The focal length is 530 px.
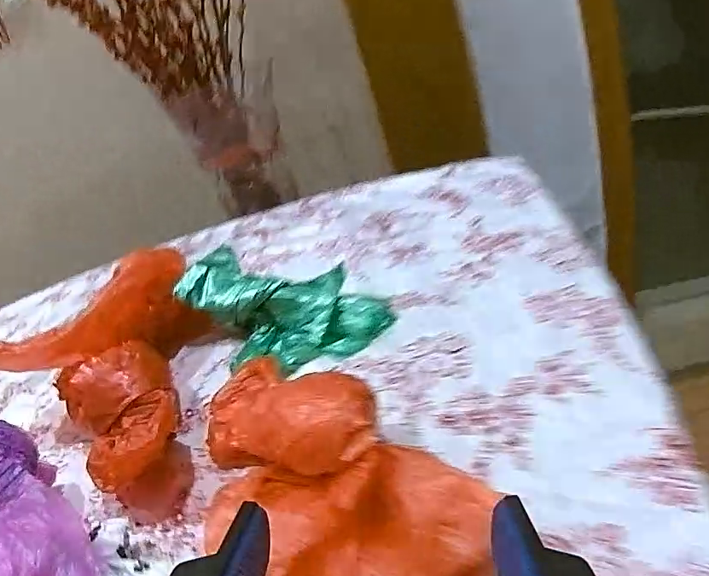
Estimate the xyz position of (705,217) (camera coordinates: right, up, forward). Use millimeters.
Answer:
(943, 234, 1206)

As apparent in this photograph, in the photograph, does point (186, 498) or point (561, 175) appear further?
point (561, 175)

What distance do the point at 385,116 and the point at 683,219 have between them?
0.910 m

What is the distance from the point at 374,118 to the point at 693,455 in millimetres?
770

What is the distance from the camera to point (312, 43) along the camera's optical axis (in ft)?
2.565

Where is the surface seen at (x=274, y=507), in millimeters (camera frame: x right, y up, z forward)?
(-31, -81, 184)

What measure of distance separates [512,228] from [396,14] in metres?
0.554

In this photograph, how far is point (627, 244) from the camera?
929 millimetres

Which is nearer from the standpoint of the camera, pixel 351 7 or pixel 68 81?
pixel 351 7

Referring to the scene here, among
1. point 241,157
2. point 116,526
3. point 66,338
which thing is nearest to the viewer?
point 116,526

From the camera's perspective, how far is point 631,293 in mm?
982

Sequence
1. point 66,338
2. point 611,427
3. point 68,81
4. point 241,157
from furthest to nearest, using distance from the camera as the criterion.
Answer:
point 68,81
point 241,157
point 66,338
point 611,427

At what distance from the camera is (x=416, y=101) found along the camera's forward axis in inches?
32.27

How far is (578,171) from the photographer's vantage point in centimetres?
87.4

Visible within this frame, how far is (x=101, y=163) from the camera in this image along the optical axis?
0.902 m

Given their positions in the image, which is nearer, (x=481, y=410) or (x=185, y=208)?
(x=481, y=410)

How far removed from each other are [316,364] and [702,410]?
1123 millimetres

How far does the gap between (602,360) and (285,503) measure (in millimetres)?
155

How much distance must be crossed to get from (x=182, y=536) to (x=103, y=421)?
77 millimetres

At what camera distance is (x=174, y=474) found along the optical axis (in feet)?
0.776

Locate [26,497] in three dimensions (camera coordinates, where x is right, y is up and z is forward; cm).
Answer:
(-15.3, -8.8, 19.3)

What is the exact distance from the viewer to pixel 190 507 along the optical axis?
8.60 inches

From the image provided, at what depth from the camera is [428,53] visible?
2.543ft
